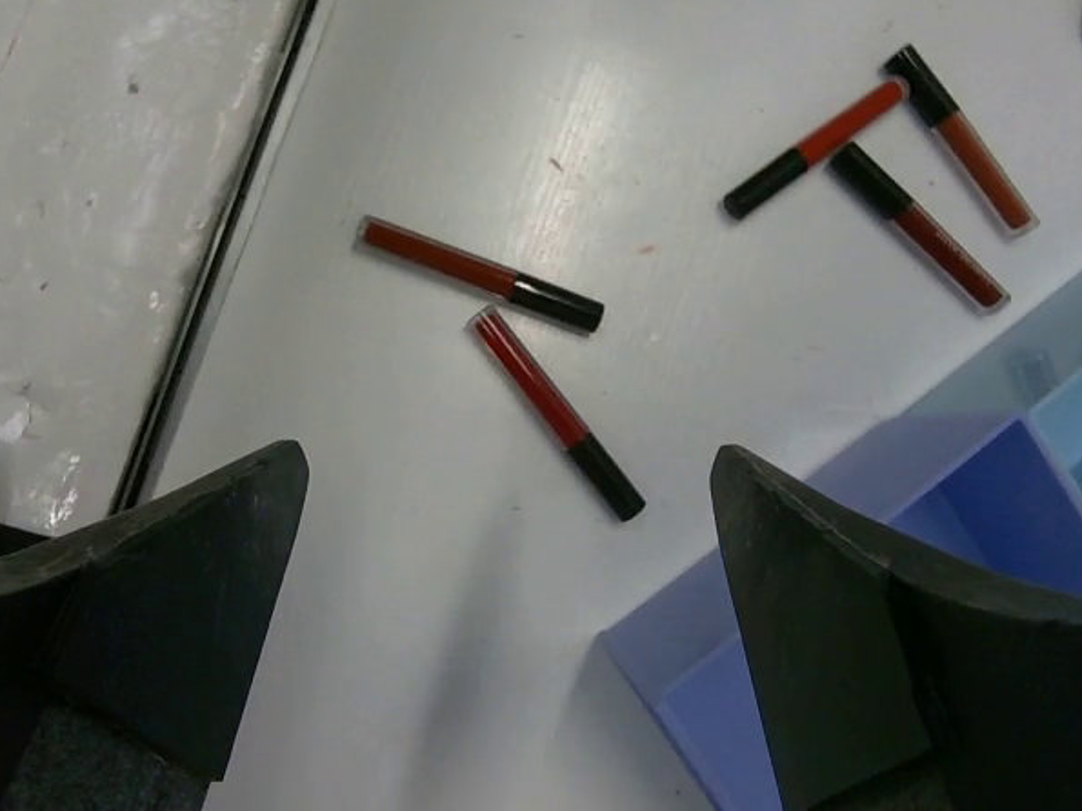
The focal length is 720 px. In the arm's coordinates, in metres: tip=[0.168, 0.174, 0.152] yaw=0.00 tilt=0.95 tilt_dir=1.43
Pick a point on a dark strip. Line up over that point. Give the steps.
Dark strip: pixel (235, 211)
Where the gripper would land: (453, 440)
Offset right in the image: about -0.087 m
Offset up in the image: about 0.091 m
Image right, in the arm's axes = (cos(yaw), sin(yaw)) = (cos(0.00), sin(0.00)) = (1.000, 0.000)
Image up, in the arm's axes = (-sin(yaw), cos(yaw)) = (0.000, 1.000)
Move = offset right * image right + offset up * image up = -0.087 * (1.000, 0.000) + 0.091 * (0.000, 1.000) = (-0.087, 0.091) m
Target = tip + move = (0.168, 0.174) + (-0.087, 0.091) = (0.081, 0.265) m
Length of the move = sqrt((-0.087)^2 + 0.091^2) = 0.126 m
Lined up before moving (within 0.02 m)? 0.126 >= 0.02, so no
